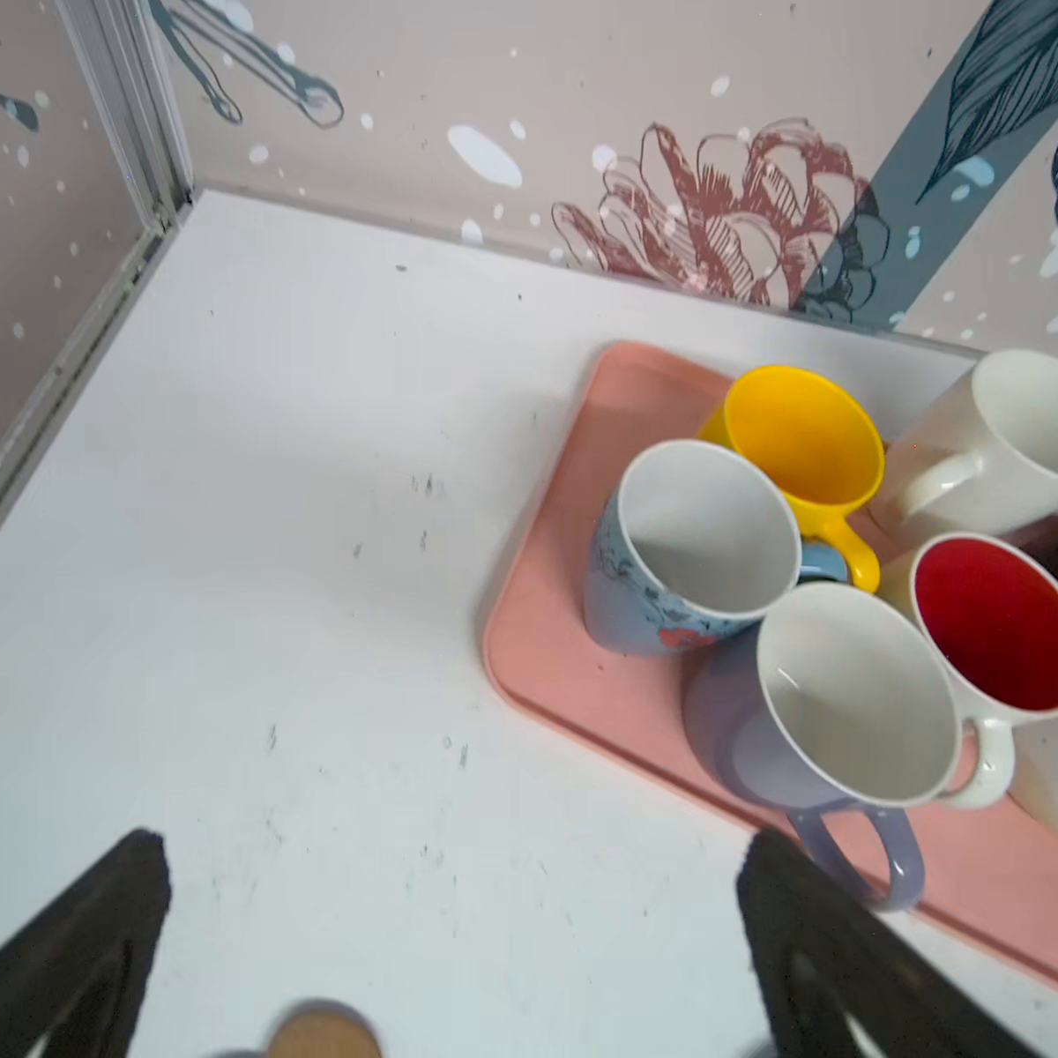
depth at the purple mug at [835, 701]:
29.9 cm
